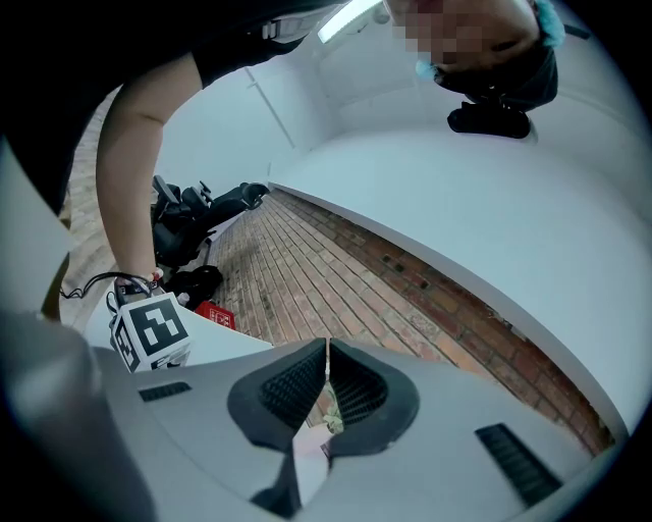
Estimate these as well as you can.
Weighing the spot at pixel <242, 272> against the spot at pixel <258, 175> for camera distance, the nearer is the spot at pixel <242, 272>.
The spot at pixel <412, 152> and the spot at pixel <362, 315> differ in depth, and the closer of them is the spot at pixel <362, 315>.
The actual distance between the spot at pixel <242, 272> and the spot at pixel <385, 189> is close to 1099 millimeters.
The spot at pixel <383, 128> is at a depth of 1470 millimeters.
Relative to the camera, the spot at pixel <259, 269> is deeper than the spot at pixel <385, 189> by 296 millimeters.
